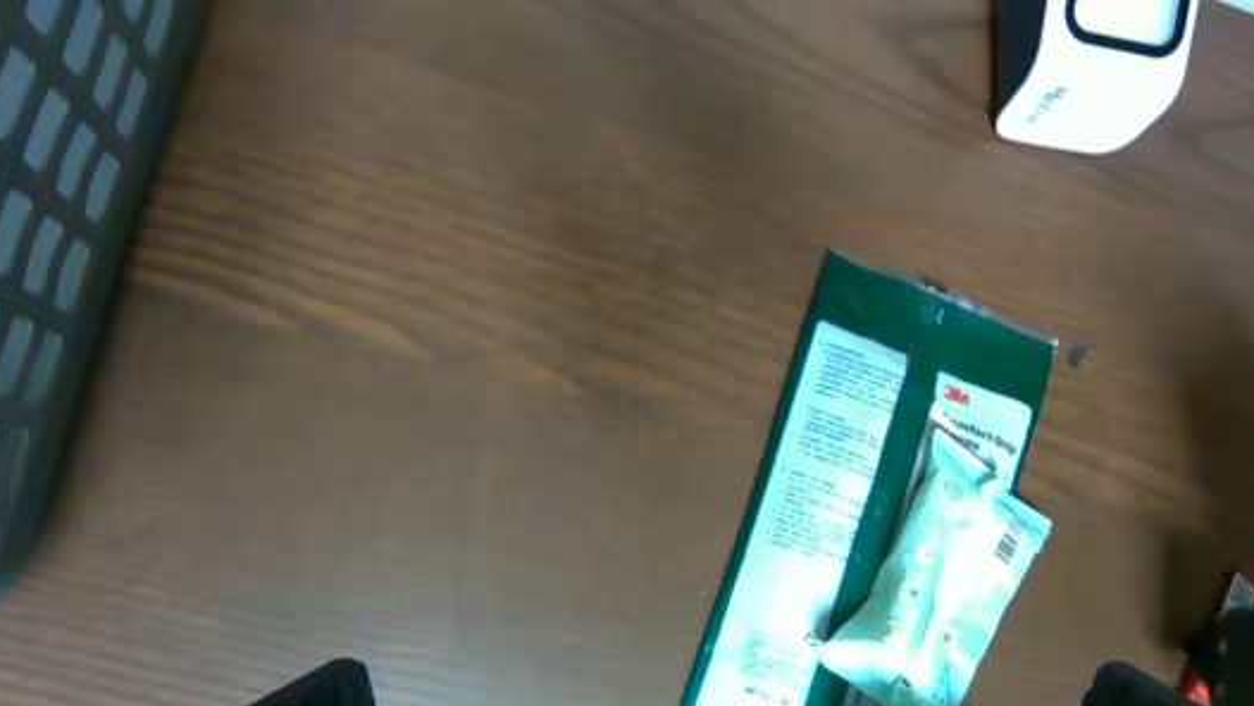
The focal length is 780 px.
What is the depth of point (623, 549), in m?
0.37
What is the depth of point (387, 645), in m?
0.34
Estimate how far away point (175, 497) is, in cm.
33.1
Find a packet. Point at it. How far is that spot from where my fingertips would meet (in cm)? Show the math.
Where the fingertips would meet: pixel (712, 705), depth ≈ 9.5 cm
Packet: pixel (909, 647), depth ≈ 35.2 cm
Ahead = object depth - fingertip depth = 35.2 - 9.5 = 25.7 cm
Right of the fingertips ≈ 8.7 cm
Down from the fingertips ≈ 6.4 cm
Straight-line distance = √(ahead² + right² + down²) = √(25.7² + 8.7² + 6.4²) = 27.9 cm
